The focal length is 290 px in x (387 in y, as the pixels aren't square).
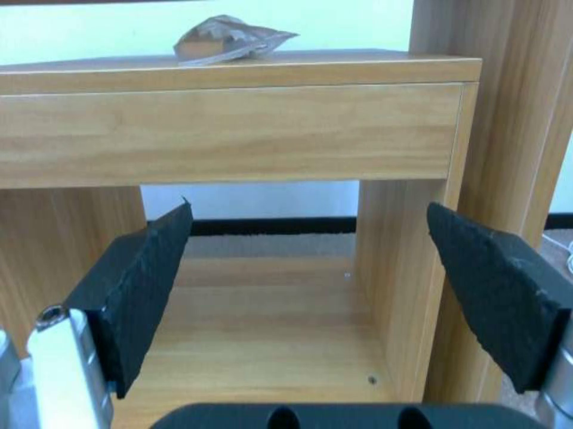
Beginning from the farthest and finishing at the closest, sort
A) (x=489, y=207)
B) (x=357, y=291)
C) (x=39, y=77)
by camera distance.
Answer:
(x=357, y=291) → (x=489, y=207) → (x=39, y=77)

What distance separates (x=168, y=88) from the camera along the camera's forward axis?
255 millimetres

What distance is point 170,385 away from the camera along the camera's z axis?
514 mm

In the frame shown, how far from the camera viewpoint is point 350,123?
0.878 feet

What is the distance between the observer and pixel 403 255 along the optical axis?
44.4cm

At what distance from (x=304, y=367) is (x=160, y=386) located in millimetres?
259

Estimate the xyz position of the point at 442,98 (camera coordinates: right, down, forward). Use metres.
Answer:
(0.144, -0.081, 0.268)

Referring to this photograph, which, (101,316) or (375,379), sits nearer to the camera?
(101,316)

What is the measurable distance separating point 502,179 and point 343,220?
739mm

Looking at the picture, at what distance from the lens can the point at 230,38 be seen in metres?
0.388

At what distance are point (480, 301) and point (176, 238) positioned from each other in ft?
0.359

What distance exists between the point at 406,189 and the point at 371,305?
0.886 ft

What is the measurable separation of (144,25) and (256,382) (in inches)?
31.44

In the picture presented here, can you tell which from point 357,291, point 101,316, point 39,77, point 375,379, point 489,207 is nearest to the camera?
point 101,316

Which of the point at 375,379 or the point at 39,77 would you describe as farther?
the point at 375,379

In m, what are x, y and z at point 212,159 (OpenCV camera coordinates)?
(-0.072, -0.039, 0.276)

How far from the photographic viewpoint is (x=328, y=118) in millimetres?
265

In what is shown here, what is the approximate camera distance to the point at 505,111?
0.342 meters

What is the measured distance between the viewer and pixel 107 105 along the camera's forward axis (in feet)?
0.860

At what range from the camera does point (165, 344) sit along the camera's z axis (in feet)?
1.913

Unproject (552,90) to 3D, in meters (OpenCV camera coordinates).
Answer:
(0.261, -0.092, 0.284)

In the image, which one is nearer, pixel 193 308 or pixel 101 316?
pixel 101 316

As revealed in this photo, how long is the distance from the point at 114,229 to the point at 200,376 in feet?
1.053
